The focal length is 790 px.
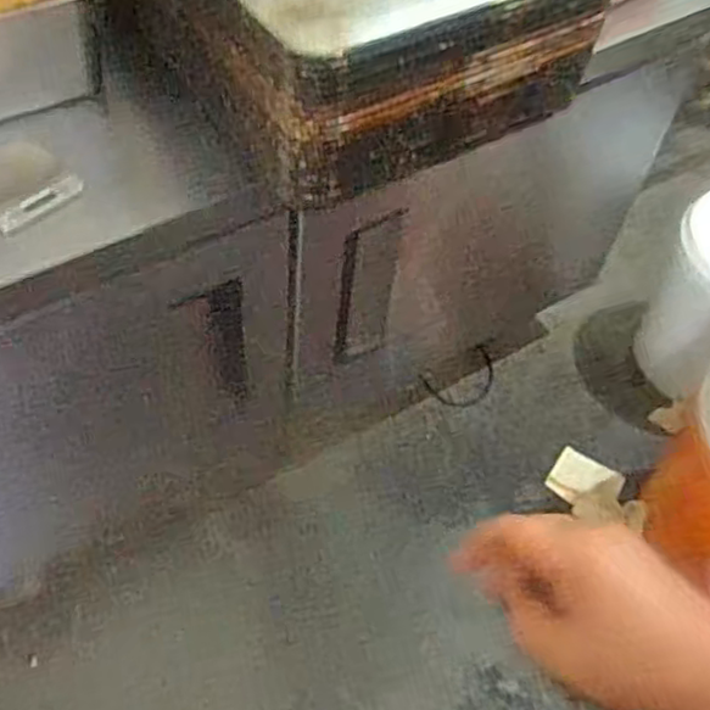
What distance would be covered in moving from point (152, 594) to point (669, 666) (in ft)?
3.718

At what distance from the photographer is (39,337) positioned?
1296 mm

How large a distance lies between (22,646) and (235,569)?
1.225 feet

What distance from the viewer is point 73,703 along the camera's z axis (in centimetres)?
128.6

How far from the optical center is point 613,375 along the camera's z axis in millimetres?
1758

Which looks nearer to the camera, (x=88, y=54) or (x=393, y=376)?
(x=88, y=54)

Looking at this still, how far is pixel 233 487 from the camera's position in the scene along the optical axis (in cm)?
139.4

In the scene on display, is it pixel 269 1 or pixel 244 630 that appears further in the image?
pixel 244 630

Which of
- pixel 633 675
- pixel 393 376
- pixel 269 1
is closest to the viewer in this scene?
pixel 633 675

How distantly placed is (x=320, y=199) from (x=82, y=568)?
0.858 m

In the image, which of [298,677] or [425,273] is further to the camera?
[425,273]

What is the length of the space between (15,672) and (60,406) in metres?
0.438

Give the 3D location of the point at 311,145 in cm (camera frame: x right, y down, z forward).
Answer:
(-4.5, -20.8, 77.3)

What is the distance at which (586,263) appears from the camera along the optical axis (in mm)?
1755

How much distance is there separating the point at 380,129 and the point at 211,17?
0.219 meters

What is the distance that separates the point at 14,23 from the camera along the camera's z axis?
2.782ft

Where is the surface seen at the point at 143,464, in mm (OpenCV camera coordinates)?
(-377, 192, 1375)

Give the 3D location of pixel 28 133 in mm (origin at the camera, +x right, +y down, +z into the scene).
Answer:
(-411, -279, 937)

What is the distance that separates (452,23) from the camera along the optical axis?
2.450 feet

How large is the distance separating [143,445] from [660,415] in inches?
41.05

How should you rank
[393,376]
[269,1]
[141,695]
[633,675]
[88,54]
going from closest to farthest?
1. [633,675]
2. [269,1]
3. [88,54]
4. [141,695]
5. [393,376]

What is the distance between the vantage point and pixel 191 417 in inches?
54.32

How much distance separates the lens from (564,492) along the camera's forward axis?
1627 mm
